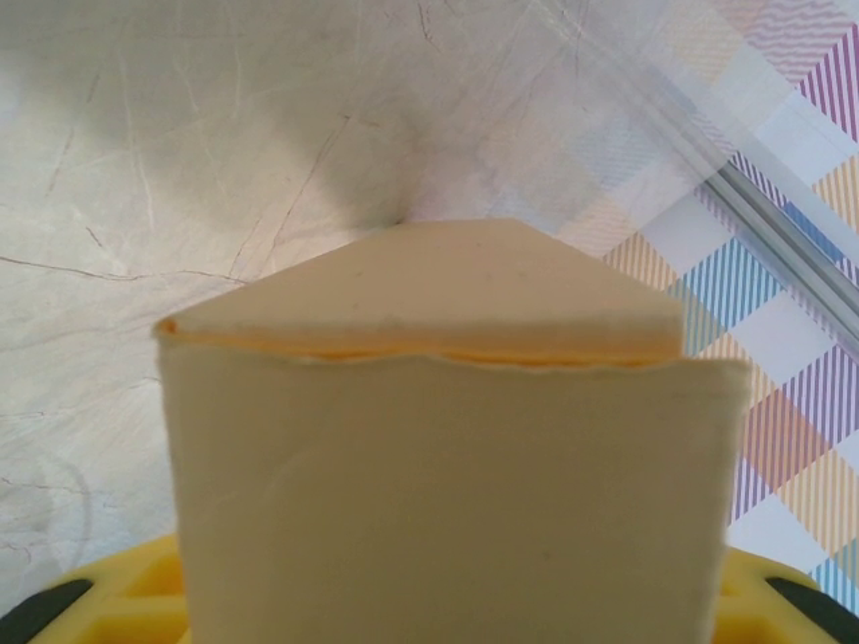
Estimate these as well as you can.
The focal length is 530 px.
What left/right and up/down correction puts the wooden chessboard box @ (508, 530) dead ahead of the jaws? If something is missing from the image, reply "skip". skip
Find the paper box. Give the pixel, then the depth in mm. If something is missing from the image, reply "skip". (444, 497), 47 millimetres
